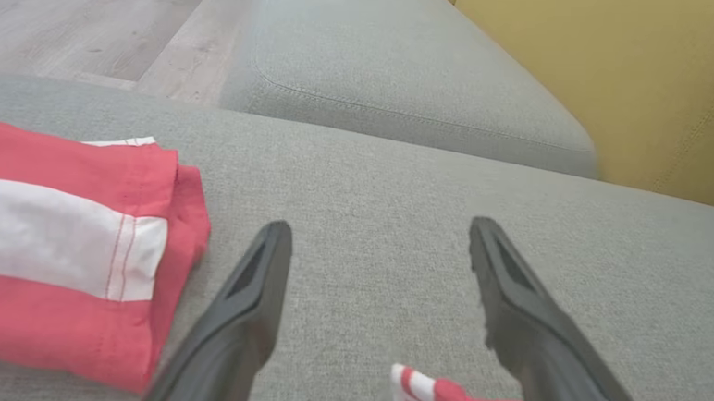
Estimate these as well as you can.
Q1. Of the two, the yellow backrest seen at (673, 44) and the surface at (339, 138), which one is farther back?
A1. the yellow backrest seen at (673, 44)

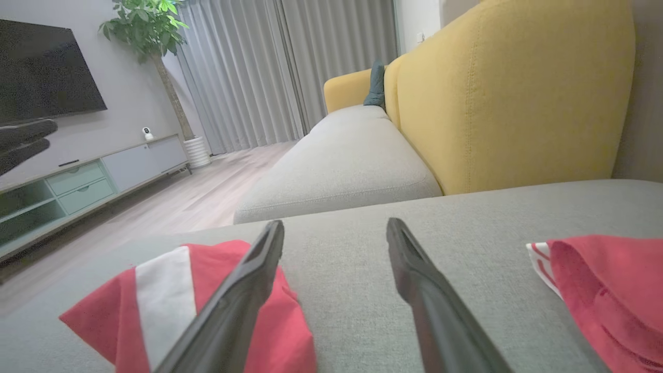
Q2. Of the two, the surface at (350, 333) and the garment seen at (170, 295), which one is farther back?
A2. the surface at (350, 333)

